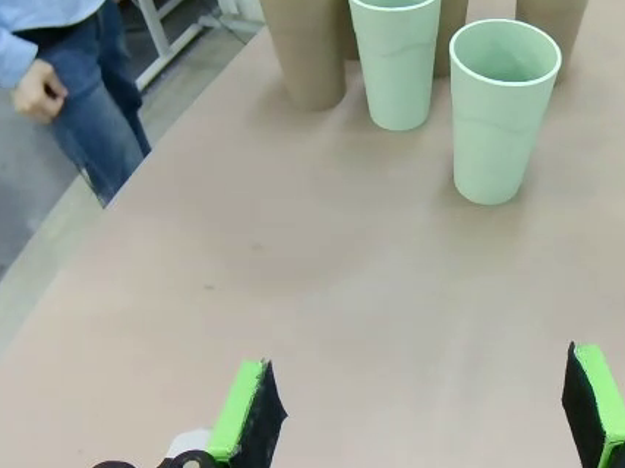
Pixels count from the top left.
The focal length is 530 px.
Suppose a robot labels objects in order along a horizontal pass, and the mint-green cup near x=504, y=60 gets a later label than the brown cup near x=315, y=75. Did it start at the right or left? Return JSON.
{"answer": "left"}
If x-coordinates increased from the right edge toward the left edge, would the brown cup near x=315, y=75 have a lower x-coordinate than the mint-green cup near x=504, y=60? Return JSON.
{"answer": "no"}
